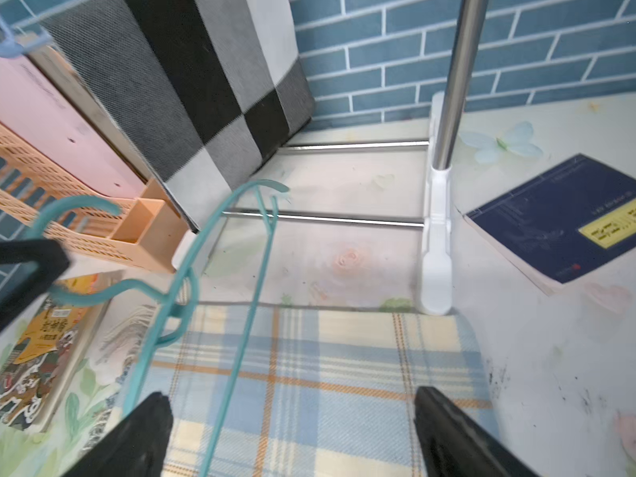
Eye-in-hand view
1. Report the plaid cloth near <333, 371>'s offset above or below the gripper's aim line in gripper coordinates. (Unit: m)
Down: 0.166 meters.
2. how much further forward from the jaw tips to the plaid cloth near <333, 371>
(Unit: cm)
15.2 centimeters.
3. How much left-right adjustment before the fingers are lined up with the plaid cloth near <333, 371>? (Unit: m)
Right: 0.053 meters.
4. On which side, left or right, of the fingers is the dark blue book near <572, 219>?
Right.
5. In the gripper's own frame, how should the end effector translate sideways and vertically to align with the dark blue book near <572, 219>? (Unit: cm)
Right: 35.3 centimeters and down: 3.1 centimeters.
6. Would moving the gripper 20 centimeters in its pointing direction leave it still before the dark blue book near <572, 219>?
Yep.
